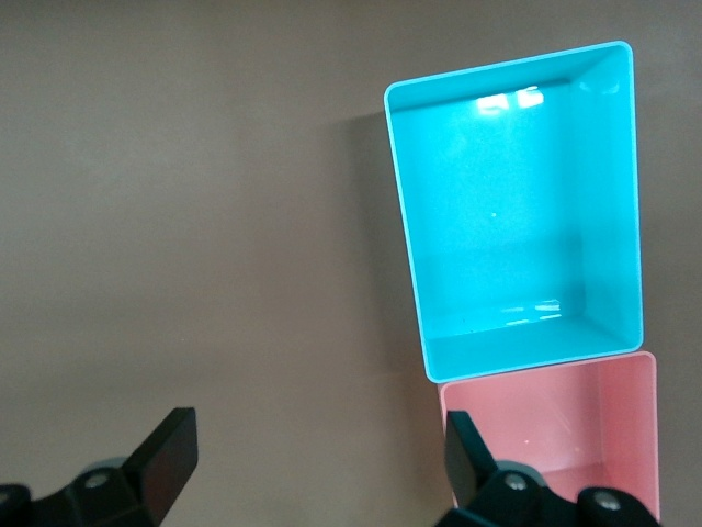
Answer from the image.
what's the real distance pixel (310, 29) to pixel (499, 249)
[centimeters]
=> 35.2 cm.
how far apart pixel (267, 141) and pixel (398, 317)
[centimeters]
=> 28.0 cm.
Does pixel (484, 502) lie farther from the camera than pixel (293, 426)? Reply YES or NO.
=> NO.
